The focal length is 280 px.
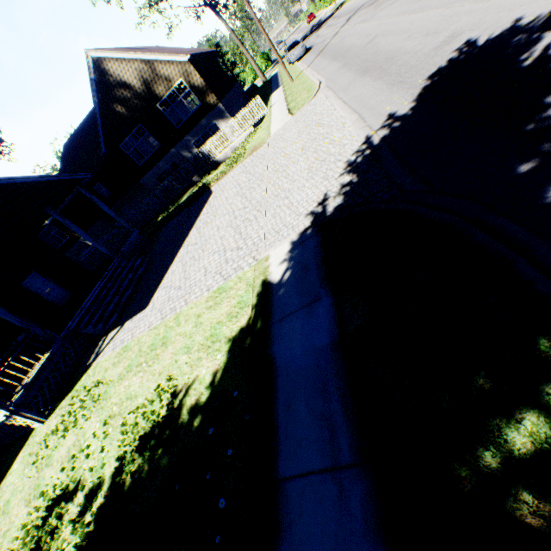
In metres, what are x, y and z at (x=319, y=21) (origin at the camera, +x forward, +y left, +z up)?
(49.53, -7.97, 45.74)

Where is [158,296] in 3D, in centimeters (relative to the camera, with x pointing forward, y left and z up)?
(949, 402, -73)

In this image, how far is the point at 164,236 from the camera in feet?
50.7

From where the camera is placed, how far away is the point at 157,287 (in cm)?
1023

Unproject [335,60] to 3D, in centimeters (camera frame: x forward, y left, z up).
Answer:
(1658, -360, 1293)

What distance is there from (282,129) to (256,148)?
196cm

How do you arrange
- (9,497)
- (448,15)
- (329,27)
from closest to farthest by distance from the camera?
(9,497) → (448,15) → (329,27)

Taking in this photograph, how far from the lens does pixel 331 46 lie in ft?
69.5

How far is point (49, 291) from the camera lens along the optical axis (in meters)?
15.3

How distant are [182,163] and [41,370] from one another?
20.1 m

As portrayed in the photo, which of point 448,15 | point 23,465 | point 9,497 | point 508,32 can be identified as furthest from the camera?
point 448,15

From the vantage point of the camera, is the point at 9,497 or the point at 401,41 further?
the point at 401,41

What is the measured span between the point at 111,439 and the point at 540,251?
7.71 m

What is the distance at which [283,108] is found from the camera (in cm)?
1678

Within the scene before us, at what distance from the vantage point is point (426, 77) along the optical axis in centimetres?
711

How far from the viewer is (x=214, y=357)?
17.2 feet

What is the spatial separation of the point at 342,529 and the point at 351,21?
102ft

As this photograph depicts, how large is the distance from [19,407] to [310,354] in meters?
9.86

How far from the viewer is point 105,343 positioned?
9.88 metres

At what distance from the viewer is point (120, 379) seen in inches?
286

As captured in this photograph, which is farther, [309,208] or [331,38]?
[331,38]

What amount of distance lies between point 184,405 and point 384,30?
1806 cm

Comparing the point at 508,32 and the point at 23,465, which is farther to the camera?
the point at 23,465
